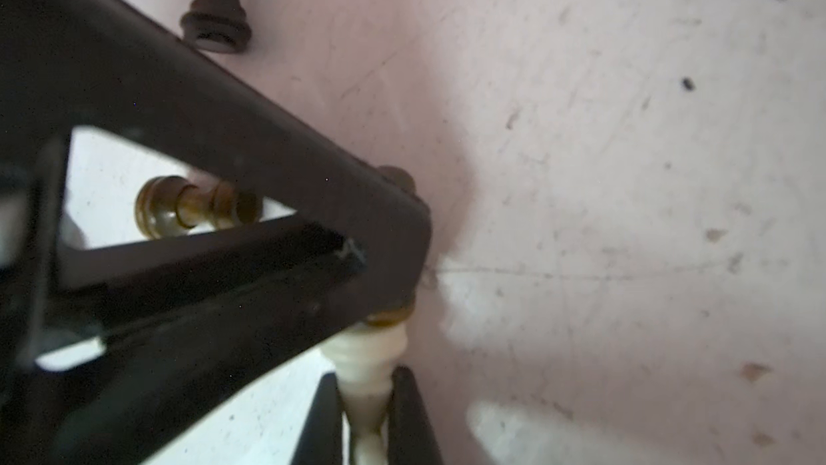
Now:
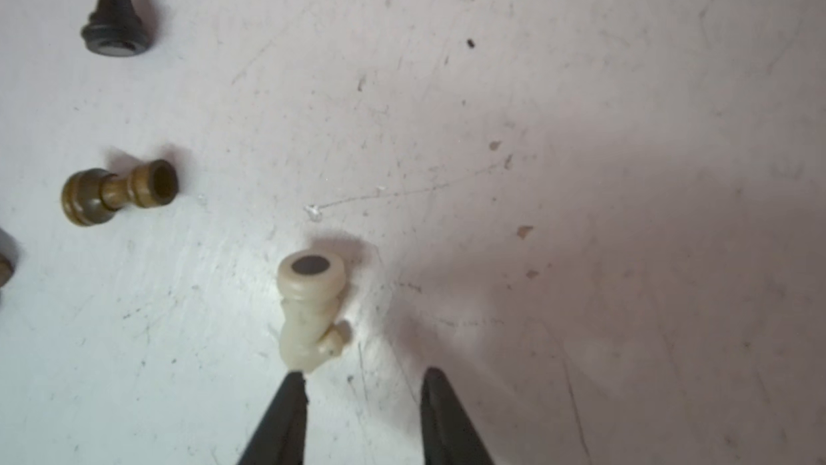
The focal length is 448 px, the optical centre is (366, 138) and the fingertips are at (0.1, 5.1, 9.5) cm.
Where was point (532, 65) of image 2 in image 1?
[792, 126]
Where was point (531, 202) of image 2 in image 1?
[770, 330]
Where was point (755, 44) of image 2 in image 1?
out of view
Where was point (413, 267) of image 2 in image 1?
[563, 381]
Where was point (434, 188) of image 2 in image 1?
[608, 278]
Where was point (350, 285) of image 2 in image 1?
[466, 384]
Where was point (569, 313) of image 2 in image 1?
out of view
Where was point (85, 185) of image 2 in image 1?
[162, 193]
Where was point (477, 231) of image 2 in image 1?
[673, 354]
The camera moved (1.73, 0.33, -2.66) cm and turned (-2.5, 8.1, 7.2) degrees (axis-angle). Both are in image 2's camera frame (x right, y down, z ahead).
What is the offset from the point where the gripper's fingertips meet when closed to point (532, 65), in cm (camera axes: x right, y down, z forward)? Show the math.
Same point in image 1: (792, 126)
Lens distortion: small
Corrected for the turn = (792, 126) rotated by (2.5, -8.1, -7.2) degrees = (681, 65)
Shift in x = 681 - 532 = 149 px
Pixels from centre = 681 - 366 = 315 px
Depth = (focal length * move right - pixels from centre * move ahead) / shift = (448 * 1.73 - 315 * (-2.66)) / 149 = (775.04 - (-837.9)) / 149 = 1612.94 / 149 = 10.8 cm
Right of the camera ≈ 4.0 cm
Down from the camera ≈ -1.6 cm
From the fingertips = (right, down, depth) - fingertips = (4.0, -1.6, 10.8) - (0.1, 5.1, 9.5) = (3.9, -6.7, 1.3) cm
If I closed now, would that point be between the fingertips? no
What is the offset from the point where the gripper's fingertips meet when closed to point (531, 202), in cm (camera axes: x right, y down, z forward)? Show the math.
Same point in image 1: (770, 330)
Lens distortion: small
Corrected for the turn = (770, 330) rotated by (2.5, -8.1, -7.2) degrees = (679, 246)
Shift in x = 679 - 531 = 148 px
Pixels from centre = 679 - 366 = 313 px
Depth = (focal length * move right - pixels from centre * move ahead) / shift = (448 * 1.73 - 313 * (-2.66)) / 148 = (775.04 - (-832.58)) / 148 = 1607.62 / 148 = 10.9 cm
Right of the camera = (x - centre x) * depth / focal length = (531 - 366) * 10.9 / 448 = 4.0 cm
Down from the camera = (y - centre y) * depth / focal length = (202 - 138) * 10.9 / 448 = 1.6 cm
From the fingertips = (right, down, depth) - fingertips = (4.0, 1.6, 10.9) - (0.1, 5.1, 9.5) = (3.9, -3.5, 1.4) cm
If I closed now, would that point be between the fingertips? no
